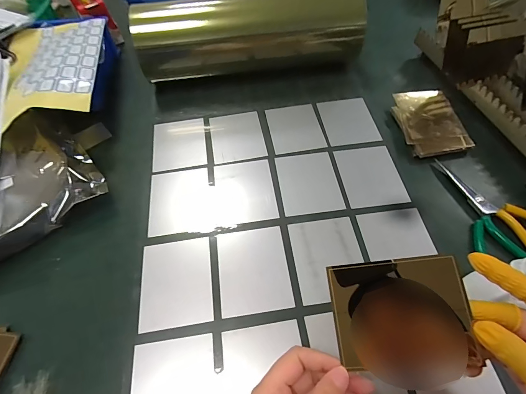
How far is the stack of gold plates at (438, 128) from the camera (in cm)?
44.8
